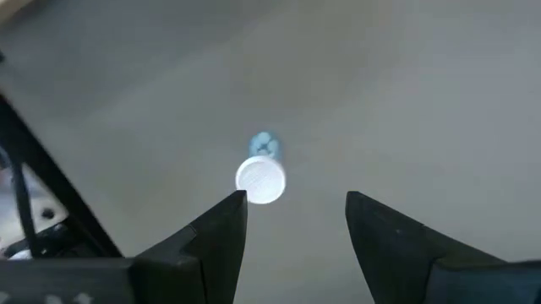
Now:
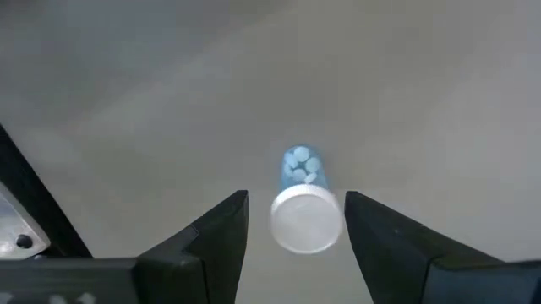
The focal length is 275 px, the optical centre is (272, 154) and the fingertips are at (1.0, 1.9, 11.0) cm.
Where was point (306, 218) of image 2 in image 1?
[260, 178]
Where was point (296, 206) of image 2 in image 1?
[254, 169]
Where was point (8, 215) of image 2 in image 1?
[35, 192]
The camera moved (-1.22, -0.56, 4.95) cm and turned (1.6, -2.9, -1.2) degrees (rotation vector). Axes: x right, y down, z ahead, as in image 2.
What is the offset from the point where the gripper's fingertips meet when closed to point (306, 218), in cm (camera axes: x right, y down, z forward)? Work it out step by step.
Same point in image 1: (260, 178)
Lens distortion: small
With the camera's turn undone = (260, 178) rotated by (-1.6, 2.9, 1.2) degrees = (273, 186)
Disparity in x = 273 - 306 = -33 px
Pixels from centre = 273 - 272 = 1 px
Depth = (focal length * move right - pixels from centre * move ahead) / disparity = (275 * (-1.22) - 1 * 4.95) / (-33) = (-335.5 - 4.95) / (-33) = -340.45 / (-33) = 10.3 cm
Right of the camera = (x - centre x) * depth / focal length = (306 - 272) * 10.3 / 275 = 1.3 cm
Down from the camera = (y - centre y) * depth / focal length = (218 - 154) * 10.3 / 275 = 2.4 cm
Offset = (right, down, depth) - fingertips = (1.3, 2.4, 10.3) - (1.0, 1.9, 11.0) = (0.3, 0.5, -0.7) cm
Would closing now pinch that exact spot? yes
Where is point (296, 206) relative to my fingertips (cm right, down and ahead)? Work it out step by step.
Same point in image 1: (254, 169)
Lens distortion: small
With the camera's turn undone = (254, 169) rotated by (-1.6, 2.9, 1.2) degrees = (268, 176)
Disparity in y = 176 - 206 = -30 px
Pixels from centre = 176 - 154 = 22 px
Depth = (focal length * move down - pixels from centre * move ahead) / disparity = (275 * (-0.56) - 22 * 4.95) / (-30) = (-154 - 108.9) / (-30) = -262.9 / (-30) = 8.8 cm
Right of the camera = (x - centre x) * depth / focal length = (296 - 272) * 8.8 / 275 = 0.8 cm
Down from the camera = (y - centre y) * depth / focal length = (206 - 154) * 8.8 / 275 = 1.7 cm
Offset = (right, down, depth) - fingertips = (0.8, 1.7, 8.8) - (1.0, 1.9, 11.0) = (-0.2, -0.2, -2.2) cm
Would closing now pinch that exact spot? yes
